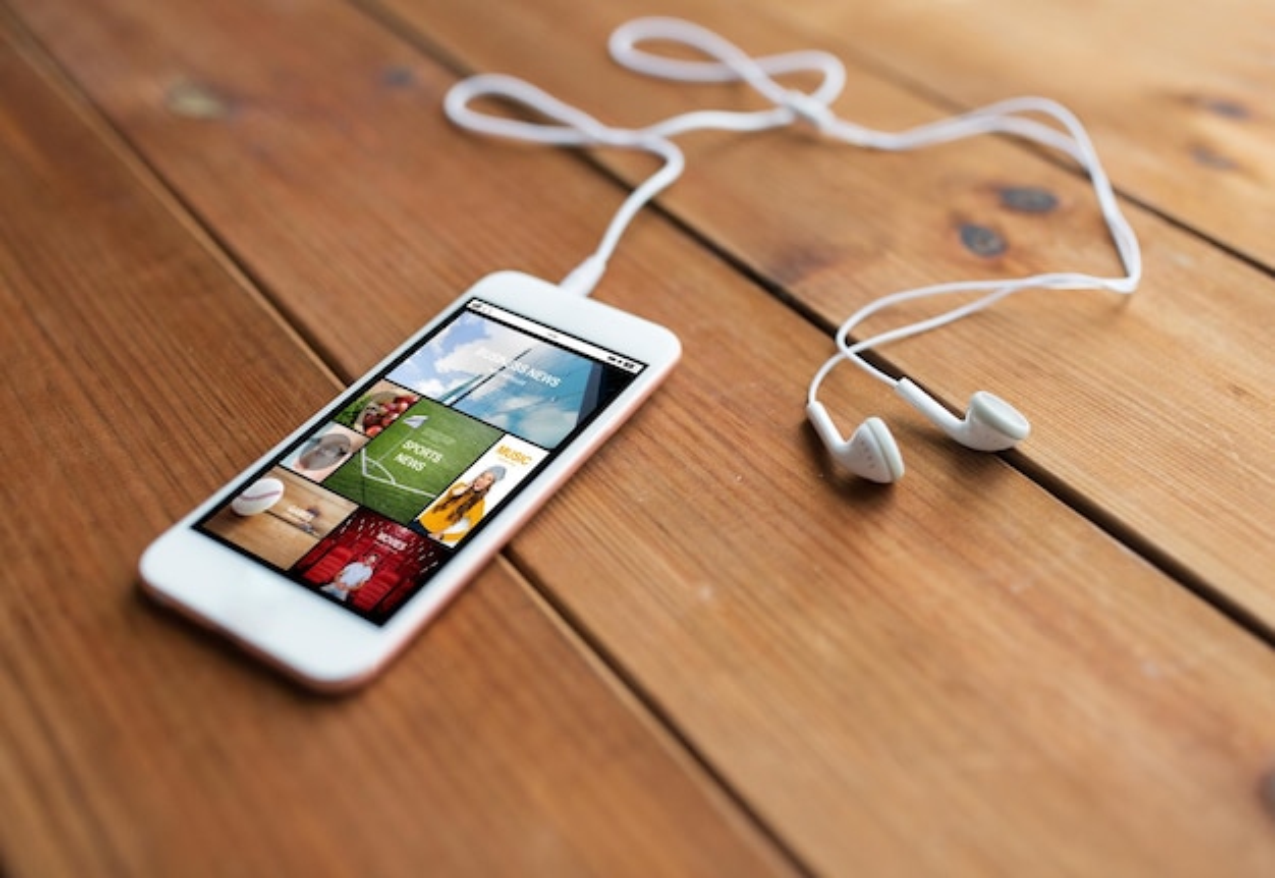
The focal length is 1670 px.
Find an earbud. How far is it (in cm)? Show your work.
Position in the image: (976, 420)
Endpoints: (895, 390), (1025, 436)
Apparent size = √((1025 - 895)² + (436 - 390)²) = 138 px
Actual size ≈ 3.5 cm
Depth = focal length · actual size / apparent size = 1670 · 3.5 / 138 = 42.4 cm
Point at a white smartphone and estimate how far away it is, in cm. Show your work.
Position in the image: (410, 479)
Endpoints: (210, 626), (634, 316)
Apparent size = √((634 - 210)² + (626 - 316)²) = 525 px
Actual size ≈ 13.0 cm
Depth = focal length · actual size / apparent size = 1670 · 13.0 / 525 = 41.4 cm
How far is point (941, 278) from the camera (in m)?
0.49
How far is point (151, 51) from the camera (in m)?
0.58
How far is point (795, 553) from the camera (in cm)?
40.5
